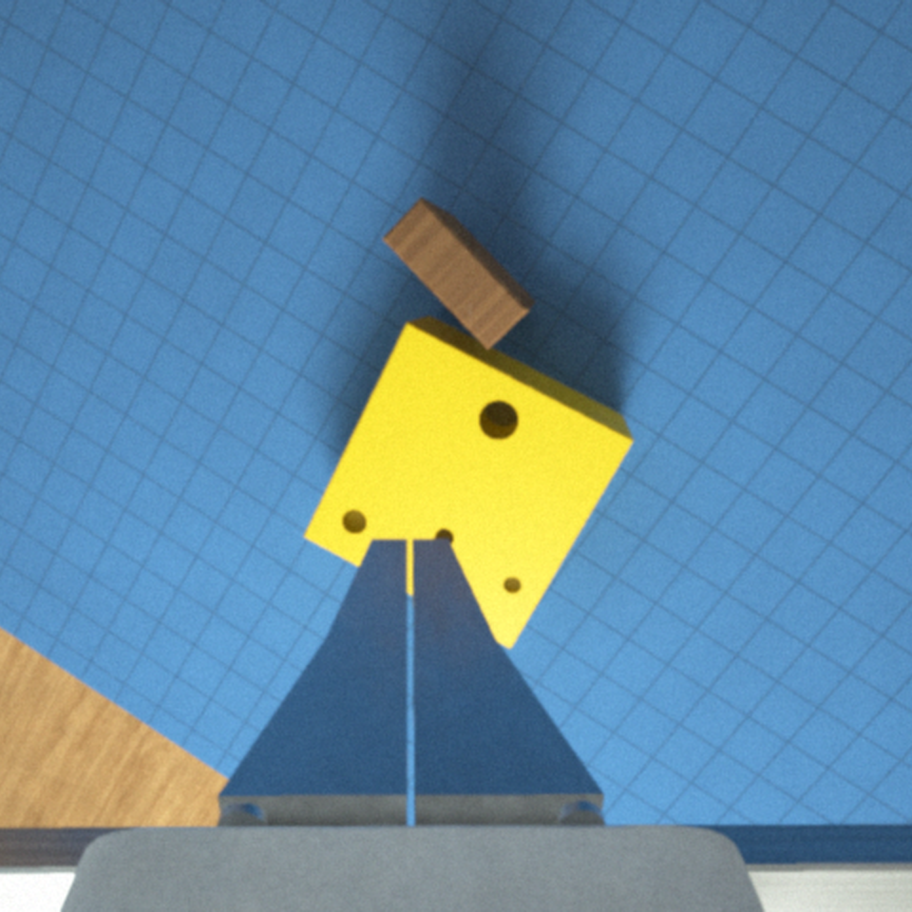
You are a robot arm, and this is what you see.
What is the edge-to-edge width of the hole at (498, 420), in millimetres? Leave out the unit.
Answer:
11
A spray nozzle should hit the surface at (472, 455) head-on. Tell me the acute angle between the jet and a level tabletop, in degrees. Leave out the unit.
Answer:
90
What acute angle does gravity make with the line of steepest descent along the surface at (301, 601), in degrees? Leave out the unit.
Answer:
90
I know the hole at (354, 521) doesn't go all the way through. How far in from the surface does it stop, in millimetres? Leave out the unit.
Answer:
6
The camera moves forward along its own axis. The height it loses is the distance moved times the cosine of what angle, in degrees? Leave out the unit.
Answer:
14
